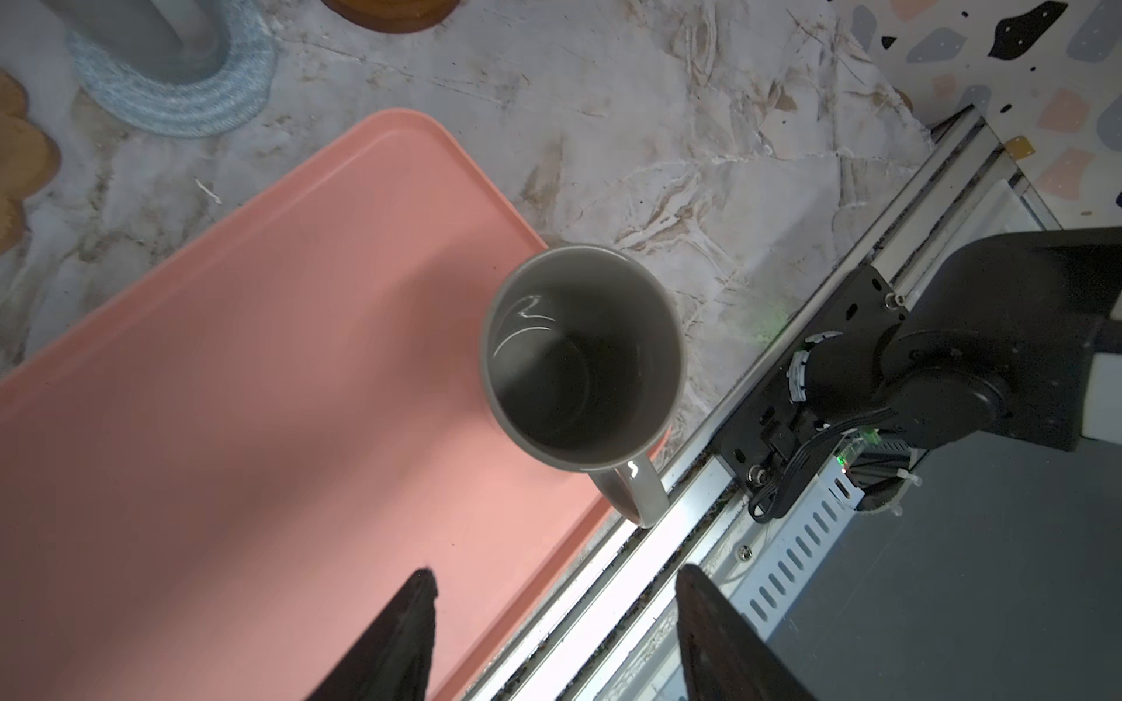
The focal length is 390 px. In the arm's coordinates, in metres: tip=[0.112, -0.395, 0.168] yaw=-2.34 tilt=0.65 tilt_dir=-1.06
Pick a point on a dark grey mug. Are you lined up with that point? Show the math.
Dark grey mug: at (543, 327)
Where the gripper would land if lowered straight down: (494, 498)
Error right in the image ≈ 0.028 m
Error up in the image ≈ 0.100 m
Image right, in the arm's axes = (cos(yaw), sin(yaw)) = (cos(-2.34), sin(-2.34)) = (-0.696, -0.718)
Image up, in the arm's axes = (-sin(yaw), cos(yaw)) = (0.718, -0.696)
Move = error right * image right + error up * image up = 0.028 * (-0.696, -0.718) + 0.100 * (0.718, -0.696) = (0.052, -0.090) m
Goal = tip + move = (0.112, -0.395) + (0.052, -0.090) = (0.164, -0.485) m
Length of the move = sqrt(0.052^2 + (-0.090)^2) = 0.104 m
Lined up (within 0.02 m)? 0.104 >= 0.02, so no
